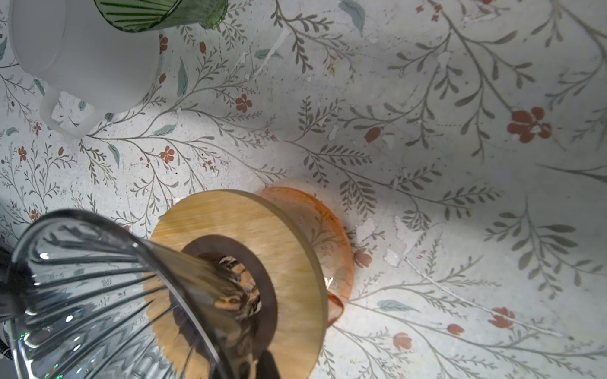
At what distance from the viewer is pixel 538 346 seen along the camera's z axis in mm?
191

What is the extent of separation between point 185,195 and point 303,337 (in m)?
0.18

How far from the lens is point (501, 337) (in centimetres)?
19.5

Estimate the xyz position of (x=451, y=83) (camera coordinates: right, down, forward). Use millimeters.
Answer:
(86, -59, 199)

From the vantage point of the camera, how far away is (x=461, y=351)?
201 millimetres

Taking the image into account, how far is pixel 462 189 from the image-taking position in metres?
0.20

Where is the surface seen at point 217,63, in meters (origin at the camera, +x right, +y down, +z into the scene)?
(-0.075, -0.100, 0.240)

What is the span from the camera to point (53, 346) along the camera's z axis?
9.9cm

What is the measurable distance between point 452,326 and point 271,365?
0.522ft

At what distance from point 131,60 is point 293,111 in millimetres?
140

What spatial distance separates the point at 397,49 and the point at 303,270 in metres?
0.15

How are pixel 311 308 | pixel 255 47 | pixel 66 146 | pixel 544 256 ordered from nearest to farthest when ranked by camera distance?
pixel 311 308, pixel 544 256, pixel 255 47, pixel 66 146

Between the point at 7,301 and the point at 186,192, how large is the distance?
17.5 centimetres

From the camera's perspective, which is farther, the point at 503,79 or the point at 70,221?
the point at 503,79

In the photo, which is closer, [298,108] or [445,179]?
[445,179]

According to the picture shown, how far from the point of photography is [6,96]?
32.5cm

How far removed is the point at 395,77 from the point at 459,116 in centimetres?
4.5

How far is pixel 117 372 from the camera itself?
113mm

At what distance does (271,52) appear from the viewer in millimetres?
228

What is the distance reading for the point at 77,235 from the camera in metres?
0.08

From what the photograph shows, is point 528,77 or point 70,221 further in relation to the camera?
point 528,77

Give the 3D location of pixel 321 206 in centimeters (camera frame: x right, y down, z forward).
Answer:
(1.0, 1.2, 21.4)

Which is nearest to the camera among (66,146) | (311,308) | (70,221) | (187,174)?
(70,221)
